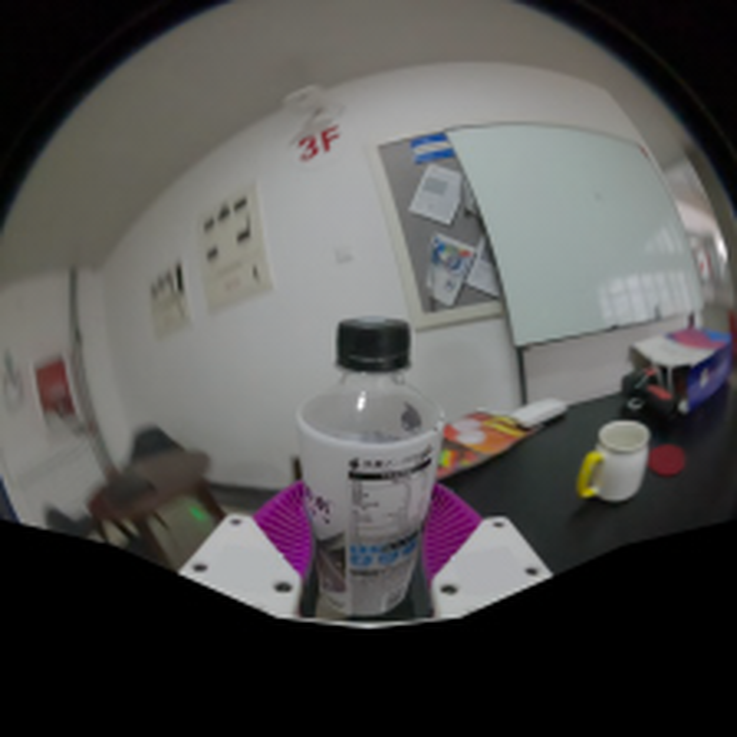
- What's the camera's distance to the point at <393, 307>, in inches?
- 54.0 inches
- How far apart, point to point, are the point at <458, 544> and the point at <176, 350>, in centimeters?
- 235.0 centimeters
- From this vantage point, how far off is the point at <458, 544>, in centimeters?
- 8.7 centimeters
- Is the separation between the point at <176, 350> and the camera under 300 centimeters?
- yes
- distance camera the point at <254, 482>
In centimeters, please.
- 189.1 centimeters
